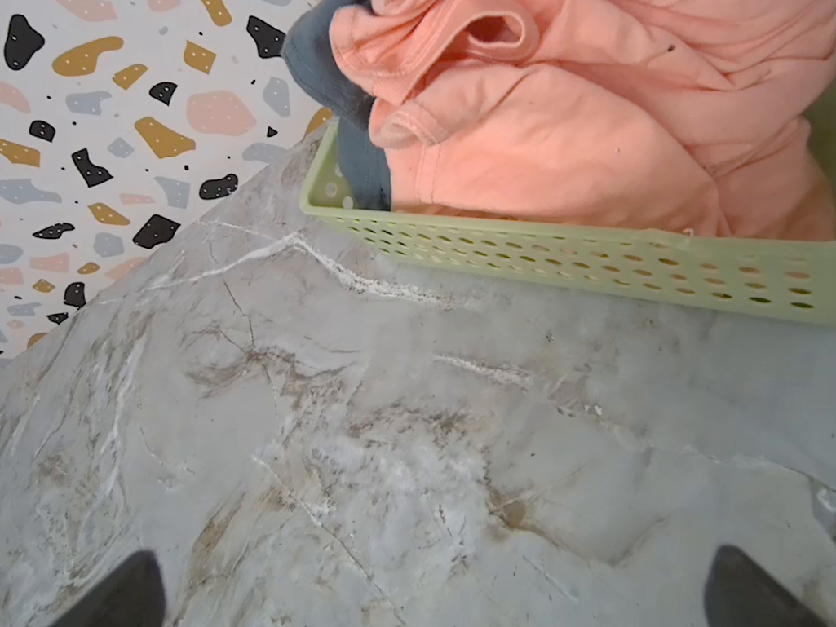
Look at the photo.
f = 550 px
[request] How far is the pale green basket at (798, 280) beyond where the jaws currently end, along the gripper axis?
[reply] about 11.1 cm
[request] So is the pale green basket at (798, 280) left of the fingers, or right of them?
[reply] right
